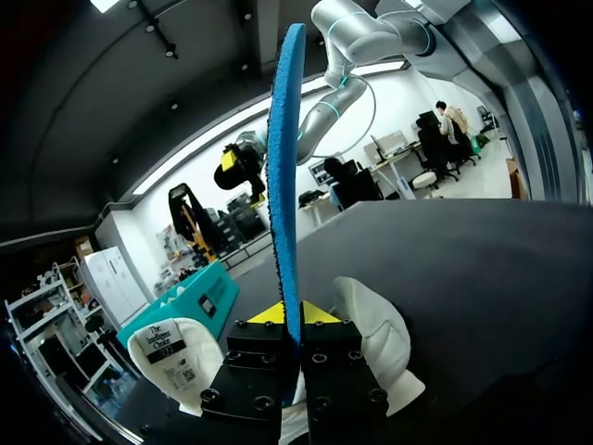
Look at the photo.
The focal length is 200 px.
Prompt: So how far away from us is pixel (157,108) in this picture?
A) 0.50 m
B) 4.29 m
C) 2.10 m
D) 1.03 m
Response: C

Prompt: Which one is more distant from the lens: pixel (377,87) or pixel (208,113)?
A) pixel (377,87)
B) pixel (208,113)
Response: A

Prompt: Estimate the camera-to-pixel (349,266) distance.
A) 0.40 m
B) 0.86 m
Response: A

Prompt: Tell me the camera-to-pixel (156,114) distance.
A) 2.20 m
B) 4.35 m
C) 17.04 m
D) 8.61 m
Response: A

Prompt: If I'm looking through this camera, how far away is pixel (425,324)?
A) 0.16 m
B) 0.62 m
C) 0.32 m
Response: A

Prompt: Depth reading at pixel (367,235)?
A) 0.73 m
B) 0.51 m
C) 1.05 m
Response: B

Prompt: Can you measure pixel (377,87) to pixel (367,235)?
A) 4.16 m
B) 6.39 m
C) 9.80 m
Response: A

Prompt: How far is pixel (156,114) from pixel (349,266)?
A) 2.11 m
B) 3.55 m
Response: B

